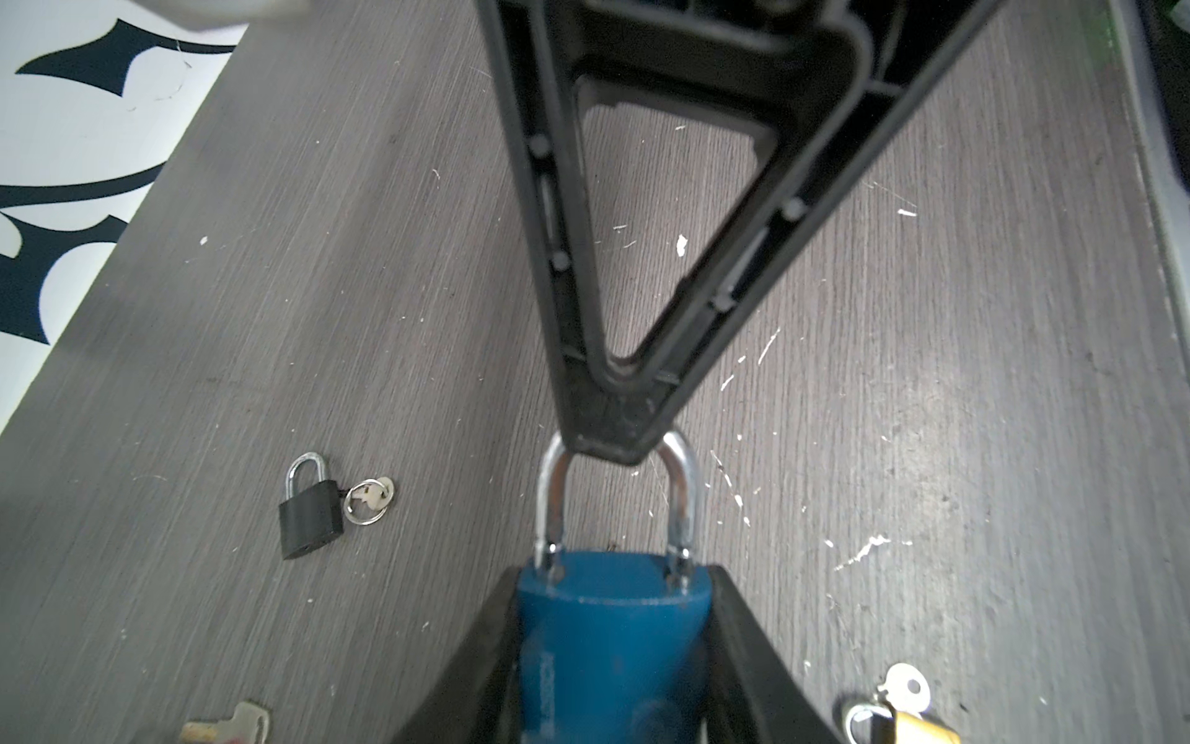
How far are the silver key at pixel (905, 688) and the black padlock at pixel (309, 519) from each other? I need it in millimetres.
283

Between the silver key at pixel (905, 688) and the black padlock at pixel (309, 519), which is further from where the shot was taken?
black padlock

